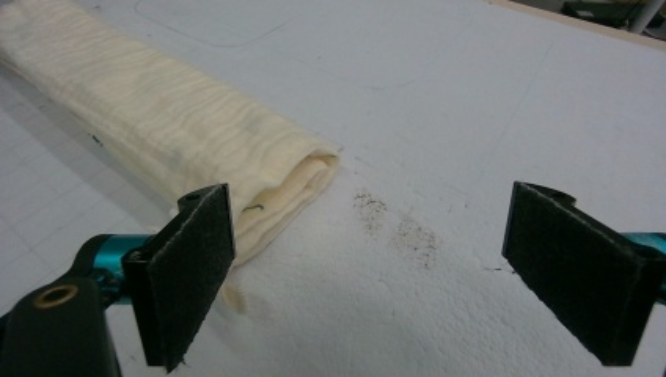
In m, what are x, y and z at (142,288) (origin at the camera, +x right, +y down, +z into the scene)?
(-0.035, 0.018, 0.062)

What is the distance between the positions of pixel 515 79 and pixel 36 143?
324mm

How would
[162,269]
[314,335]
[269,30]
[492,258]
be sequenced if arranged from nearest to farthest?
1. [162,269]
2. [314,335]
3. [492,258]
4. [269,30]

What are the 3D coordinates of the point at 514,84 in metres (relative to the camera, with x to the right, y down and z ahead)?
(0.134, -0.077, 0.251)

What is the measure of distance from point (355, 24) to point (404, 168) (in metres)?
0.177

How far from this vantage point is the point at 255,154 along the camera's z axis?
0.534 ft

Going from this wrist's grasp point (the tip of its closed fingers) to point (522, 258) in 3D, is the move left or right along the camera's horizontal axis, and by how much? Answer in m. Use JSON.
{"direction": "right", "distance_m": 0.042}

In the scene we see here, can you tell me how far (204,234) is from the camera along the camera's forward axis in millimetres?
83

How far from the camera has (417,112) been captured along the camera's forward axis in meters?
0.228

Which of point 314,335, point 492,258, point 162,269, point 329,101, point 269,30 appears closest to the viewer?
point 162,269

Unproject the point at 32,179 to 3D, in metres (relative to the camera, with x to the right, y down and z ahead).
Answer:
(-0.164, -0.004, 0.185)

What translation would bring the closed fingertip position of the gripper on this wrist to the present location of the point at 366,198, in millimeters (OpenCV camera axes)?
(9, -1, 69)

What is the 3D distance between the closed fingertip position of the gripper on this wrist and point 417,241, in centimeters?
6.5

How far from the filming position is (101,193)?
0.179 meters

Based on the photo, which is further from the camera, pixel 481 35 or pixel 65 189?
pixel 481 35

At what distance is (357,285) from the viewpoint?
0.150 metres

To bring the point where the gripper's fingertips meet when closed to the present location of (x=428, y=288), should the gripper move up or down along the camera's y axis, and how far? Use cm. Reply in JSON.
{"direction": "down", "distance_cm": 3.8}

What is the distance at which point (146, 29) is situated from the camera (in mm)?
295

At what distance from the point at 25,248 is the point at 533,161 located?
0.269 metres

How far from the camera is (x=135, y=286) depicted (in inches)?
2.42

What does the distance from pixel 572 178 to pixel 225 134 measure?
193 millimetres

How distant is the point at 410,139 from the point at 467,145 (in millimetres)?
34

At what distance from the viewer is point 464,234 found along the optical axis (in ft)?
0.550

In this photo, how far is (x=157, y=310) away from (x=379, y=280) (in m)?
0.105

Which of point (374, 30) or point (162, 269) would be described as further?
point (374, 30)

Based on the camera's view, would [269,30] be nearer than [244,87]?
No

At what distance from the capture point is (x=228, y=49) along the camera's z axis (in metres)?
0.275
